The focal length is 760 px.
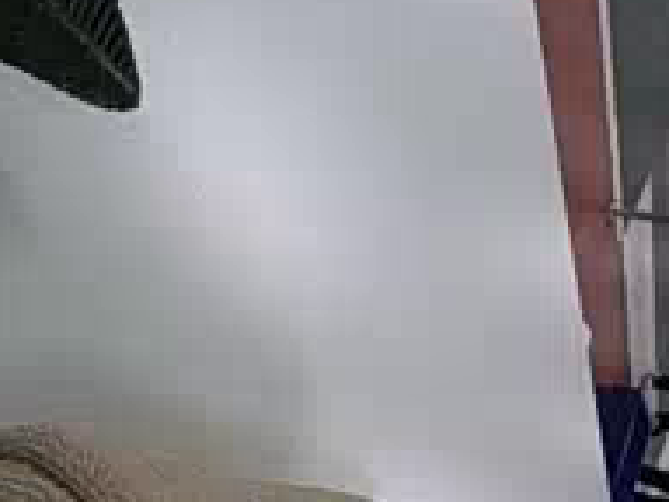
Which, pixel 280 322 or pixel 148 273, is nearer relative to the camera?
pixel 148 273

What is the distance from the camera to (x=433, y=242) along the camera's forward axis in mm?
382

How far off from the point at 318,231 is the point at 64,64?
0.143m

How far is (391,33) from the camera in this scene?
1.063 ft

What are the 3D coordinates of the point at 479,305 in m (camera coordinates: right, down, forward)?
(0.086, 0.032, 0.438)

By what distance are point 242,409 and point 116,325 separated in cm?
6.9

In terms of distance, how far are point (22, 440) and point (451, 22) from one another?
27.1 cm

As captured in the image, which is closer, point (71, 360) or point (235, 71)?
point (71, 360)

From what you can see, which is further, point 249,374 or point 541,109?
point 541,109

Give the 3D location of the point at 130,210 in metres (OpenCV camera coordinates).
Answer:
(-0.058, -0.011, 0.232)

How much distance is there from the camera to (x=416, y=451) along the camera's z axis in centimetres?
40.0

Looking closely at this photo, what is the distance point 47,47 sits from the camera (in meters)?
0.169

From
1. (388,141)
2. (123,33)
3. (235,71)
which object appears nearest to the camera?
(123,33)

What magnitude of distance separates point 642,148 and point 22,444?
3939 millimetres

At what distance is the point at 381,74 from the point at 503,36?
118 mm

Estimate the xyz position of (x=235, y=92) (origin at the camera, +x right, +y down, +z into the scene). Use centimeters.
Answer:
(-3.1, -5.1, 25.7)

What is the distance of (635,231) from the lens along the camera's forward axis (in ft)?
12.710

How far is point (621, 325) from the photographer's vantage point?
13.061 feet

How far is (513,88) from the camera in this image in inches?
16.82

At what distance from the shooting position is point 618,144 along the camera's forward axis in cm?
337.7

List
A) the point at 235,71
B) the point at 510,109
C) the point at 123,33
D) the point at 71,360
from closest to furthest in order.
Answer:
the point at 123,33 < the point at 71,360 < the point at 235,71 < the point at 510,109

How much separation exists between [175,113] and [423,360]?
0.204m

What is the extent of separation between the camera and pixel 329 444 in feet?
1.092
